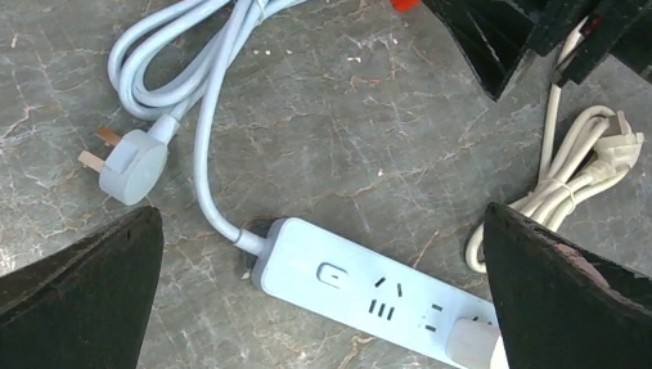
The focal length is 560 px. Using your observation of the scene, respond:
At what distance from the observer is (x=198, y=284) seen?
0.311 metres

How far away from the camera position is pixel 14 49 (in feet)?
0.922

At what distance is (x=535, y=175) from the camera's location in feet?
1.336

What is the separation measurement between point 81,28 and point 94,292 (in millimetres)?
230

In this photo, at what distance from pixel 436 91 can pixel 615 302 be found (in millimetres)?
306

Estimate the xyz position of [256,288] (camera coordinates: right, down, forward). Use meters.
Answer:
(-0.040, 0.059, 0.323)

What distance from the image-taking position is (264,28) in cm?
33.4

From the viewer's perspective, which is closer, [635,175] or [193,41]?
[193,41]

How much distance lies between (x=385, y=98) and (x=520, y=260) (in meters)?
0.251

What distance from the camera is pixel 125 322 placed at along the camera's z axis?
125 mm

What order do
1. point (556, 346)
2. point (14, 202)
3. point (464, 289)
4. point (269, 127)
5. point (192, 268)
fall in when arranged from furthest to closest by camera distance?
point (464, 289), point (269, 127), point (192, 268), point (14, 202), point (556, 346)

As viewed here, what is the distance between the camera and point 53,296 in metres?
0.092

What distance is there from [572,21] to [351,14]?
165mm

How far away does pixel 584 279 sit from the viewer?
95mm

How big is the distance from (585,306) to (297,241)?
0.727 feet

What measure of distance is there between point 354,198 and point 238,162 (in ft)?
0.251

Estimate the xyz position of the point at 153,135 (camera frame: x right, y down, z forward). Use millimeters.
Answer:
(-88, -25, 284)

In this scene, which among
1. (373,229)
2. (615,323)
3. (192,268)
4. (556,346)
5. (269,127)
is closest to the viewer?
(615,323)

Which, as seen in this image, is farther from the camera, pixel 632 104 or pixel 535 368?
pixel 632 104

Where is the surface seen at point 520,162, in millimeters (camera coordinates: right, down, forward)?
(141, -16, 402)

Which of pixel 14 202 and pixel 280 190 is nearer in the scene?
pixel 14 202

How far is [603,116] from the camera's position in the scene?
428mm

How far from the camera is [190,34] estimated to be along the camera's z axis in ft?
1.034
